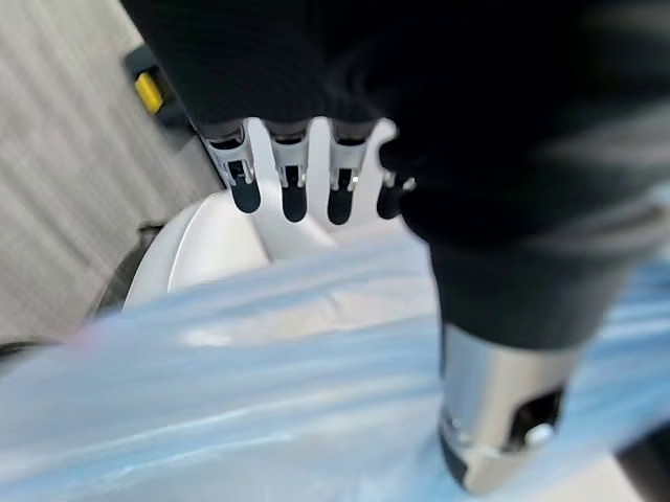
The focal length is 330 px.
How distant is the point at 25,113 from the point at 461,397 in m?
1.060

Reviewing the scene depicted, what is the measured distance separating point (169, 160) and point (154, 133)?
0.317 ft

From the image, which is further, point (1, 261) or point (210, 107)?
point (1, 261)

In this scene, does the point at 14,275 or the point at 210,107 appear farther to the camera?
the point at 14,275

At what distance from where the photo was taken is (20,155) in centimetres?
70.4

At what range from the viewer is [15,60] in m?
0.727

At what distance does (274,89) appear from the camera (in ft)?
0.198

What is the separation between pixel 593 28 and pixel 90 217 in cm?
104.9

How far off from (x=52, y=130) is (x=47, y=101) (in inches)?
2.86

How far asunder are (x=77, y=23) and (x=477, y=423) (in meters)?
1.363

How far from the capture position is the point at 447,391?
90 millimetres

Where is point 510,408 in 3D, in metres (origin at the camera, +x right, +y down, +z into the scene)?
(0.038, 0.031, 0.074)

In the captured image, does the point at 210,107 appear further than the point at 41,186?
No

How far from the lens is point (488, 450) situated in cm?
9.0

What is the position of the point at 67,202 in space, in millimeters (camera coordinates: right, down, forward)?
(-657, -163, 785)

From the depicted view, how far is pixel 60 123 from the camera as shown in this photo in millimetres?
808

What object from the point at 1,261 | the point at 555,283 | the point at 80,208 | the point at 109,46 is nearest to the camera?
the point at 555,283

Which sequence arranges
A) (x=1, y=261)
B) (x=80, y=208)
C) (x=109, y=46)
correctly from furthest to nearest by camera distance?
1. (x=109, y=46)
2. (x=80, y=208)
3. (x=1, y=261)

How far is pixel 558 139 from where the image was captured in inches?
1.56

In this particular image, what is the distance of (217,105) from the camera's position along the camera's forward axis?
67 mm

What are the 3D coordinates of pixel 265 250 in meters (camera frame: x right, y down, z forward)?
(-0.219, -0.056, 0.931)

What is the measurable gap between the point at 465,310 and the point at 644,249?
26 mm

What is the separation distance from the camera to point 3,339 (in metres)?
0.604
